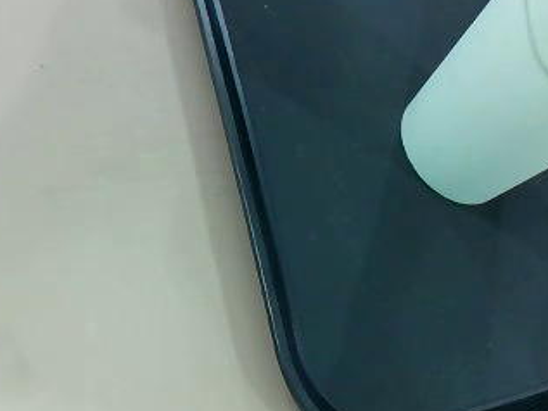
[request] Is pixel 137,399 nearer the camera than the tray at 403,265, or is it the reverse?
1: the tray at 403,265
2: pixel 137,399
[reply] 2: pixel 137,399
[request] distance camera pixel 127,83
1: 291 millimetres
2: 145 millimetres
[reply] 1: 291 millimetres
[request] Give me the depth of pixel 322,126.
1: 309 millimetres
2: 508 millimetres
[reply] 1: 309 millimetres
[request] Give me the depth of pixel 82,82.
1: 556 millimetres
2: 284 millimetres
[reply] 2: 284 millimetres
[request] Depth reading at pixel 322,385?
1: 255 millimetres
2: 175 millimetres
[reply] 1: 255 millimetres
